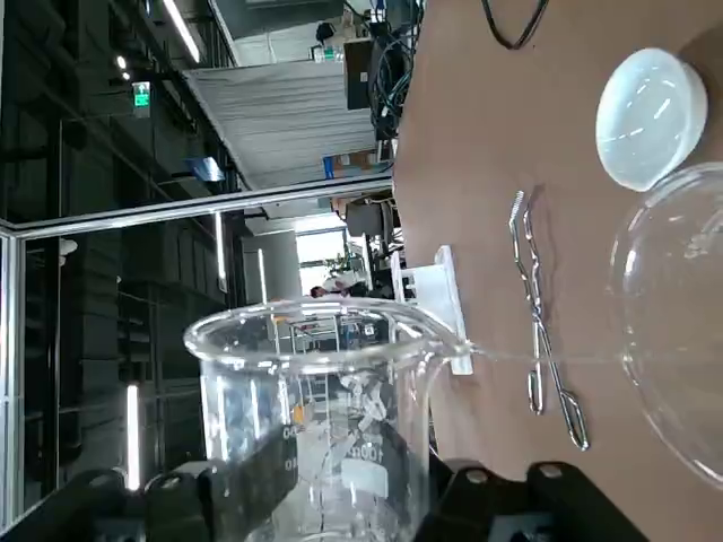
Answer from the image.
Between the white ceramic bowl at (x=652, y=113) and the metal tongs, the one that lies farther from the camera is the metal tongs.
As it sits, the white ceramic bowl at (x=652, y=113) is 2.6 centimeters tall.
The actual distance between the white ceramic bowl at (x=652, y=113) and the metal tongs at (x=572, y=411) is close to 26.4 centimeters.
